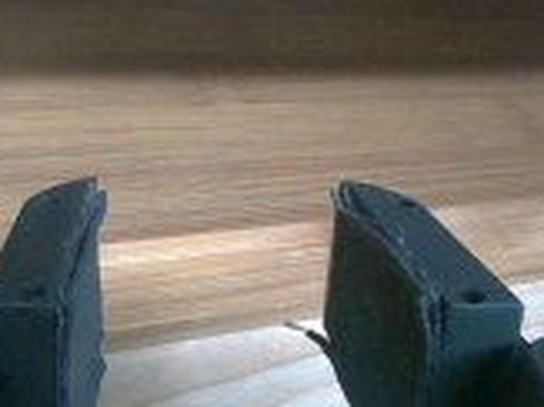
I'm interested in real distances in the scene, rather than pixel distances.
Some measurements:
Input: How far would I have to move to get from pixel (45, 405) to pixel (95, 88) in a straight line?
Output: 4.7 inches
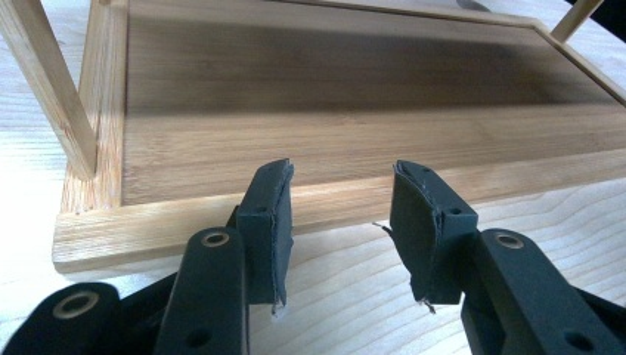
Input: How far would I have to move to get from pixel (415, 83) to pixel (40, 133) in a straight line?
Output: 9.0 inches
